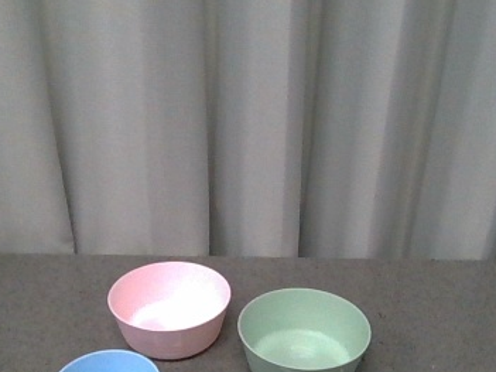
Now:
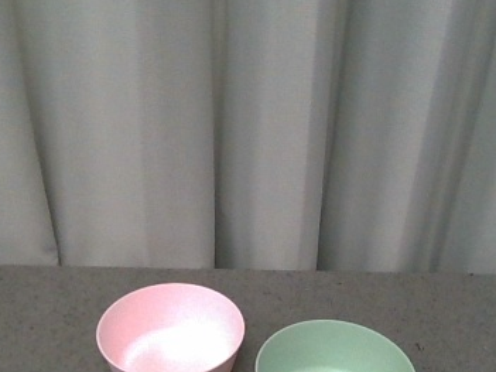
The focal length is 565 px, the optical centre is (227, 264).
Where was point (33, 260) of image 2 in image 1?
[53, 250]
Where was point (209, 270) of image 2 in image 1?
[205, 257]
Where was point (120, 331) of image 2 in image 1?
[128, 296]
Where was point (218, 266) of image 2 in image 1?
[212, 254]
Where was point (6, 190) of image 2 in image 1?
[31, 186]
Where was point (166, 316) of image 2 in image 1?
[166, 289]
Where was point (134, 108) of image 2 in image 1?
[140, 116]
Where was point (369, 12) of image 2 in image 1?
[335, 35]
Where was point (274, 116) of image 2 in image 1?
[258, 122]
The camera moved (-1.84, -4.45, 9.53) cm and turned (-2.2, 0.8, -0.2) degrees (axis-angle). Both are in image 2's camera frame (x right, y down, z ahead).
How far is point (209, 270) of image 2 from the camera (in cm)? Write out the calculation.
In image 1: (205, 257)
Lens distortion: small
Without the rotation = (205, 257) rotated by (2.2, -0.8, 0.2) degrees = (197, 235)
Parallax in y = 235 − 270 = -35 px
Pixels from centre = 235 − 264 = -29 px
Depth = (focal length × move down − pixels from centre × move ahead) ÷ parallax = (565 × (-4.45) − (-29) × 9.53) ÷ (-35) = (-2514.25 − (-276.37)) ÷ (-35) = -2237.88 ÷ (-35) = 63.9 cm
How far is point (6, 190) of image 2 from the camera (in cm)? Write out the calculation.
In image 1: (31, 186)
Lens distortion: small
Without the rotation = (31, 186) rotated by (2.2, -0.8, 0.2) degrees = (21, 163)
Parallax in y = 163 − 190 = -27 px
Pixels from centre = 163 − 264 = -101 px
Depth = (focal length × move down − pixels from centre × move ahead) ÷ parallax = (565 × (-4.45) − (-101) × 9.53) ÷ (-27) = (-2514.25 − (-962.53)) ÷ (-27) = -1551.72 ÷ (-27) = 57.5 cm
